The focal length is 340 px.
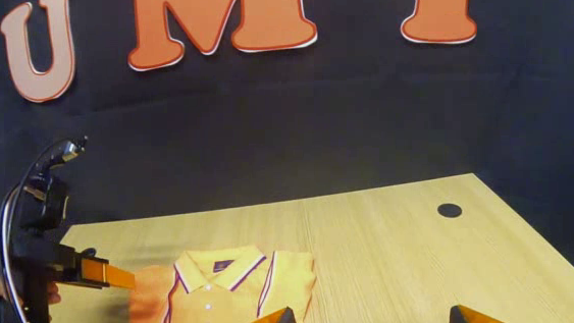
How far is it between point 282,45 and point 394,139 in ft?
1.05

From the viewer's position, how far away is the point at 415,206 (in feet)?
2.10

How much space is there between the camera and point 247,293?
48.6 centimetres

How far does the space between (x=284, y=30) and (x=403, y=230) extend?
0.47 metres

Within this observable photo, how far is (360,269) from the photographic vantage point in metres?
0.50

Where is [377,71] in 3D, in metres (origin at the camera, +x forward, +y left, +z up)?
(0.584, -0.166, 0.197)

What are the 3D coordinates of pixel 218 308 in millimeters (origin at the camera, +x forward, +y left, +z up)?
(461, 120, -255)

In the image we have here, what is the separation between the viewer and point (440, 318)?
36.3cm

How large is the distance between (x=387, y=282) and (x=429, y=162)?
14.54 inches

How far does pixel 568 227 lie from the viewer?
25.74 inches

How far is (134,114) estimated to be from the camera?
63.2cm

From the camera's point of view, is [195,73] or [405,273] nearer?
[405,273]

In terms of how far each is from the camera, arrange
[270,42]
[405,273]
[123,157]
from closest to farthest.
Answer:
[405,273], [270,42], [123,157]

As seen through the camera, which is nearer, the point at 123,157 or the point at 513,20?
the point at 513,20

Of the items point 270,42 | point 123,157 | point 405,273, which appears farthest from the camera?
point 123,157

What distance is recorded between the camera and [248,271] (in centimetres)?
53.4

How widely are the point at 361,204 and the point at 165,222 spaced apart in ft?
1.52

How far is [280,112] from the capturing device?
0.63 m

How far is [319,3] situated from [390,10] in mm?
130

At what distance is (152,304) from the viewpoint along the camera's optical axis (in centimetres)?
48.0

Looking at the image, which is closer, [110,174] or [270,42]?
[270,42]

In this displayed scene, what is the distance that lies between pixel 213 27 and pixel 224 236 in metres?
0.46

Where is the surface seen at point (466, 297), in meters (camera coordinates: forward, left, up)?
(0.385, -0.253, -0.228)
